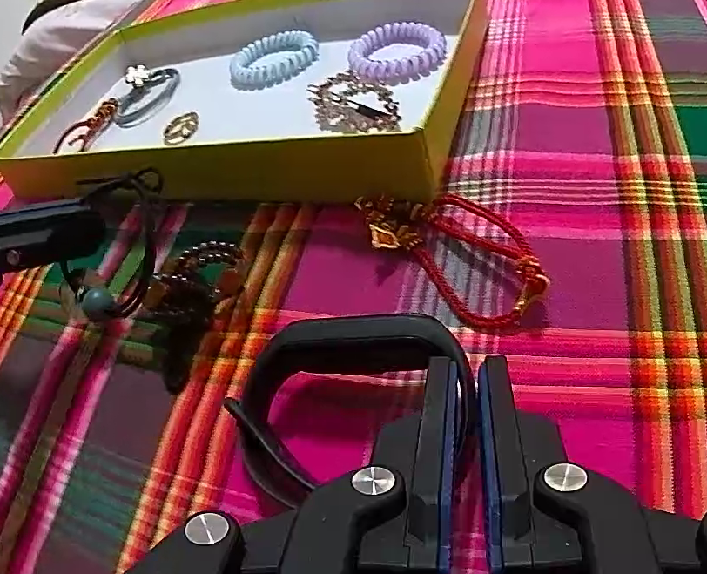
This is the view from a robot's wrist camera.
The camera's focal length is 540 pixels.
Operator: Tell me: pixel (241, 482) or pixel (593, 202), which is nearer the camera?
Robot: Of pixel (241, 482) and pixel (593, 202), the one in front from the camera's view is pixel (241, 482).
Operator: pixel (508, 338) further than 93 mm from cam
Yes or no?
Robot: Yes
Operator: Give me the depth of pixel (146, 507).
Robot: From the lens, pixel (146, 507) is about 152 mm away.
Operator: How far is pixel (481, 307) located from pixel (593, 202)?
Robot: distance from pixel (481, 307) to pixel (593, 202) is roughly 58 mm
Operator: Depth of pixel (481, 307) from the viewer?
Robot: The depth of pixel (481, 307) is 163 mm.
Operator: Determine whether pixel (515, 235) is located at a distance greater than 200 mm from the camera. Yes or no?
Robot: No
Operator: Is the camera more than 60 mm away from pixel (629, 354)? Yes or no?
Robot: Yes
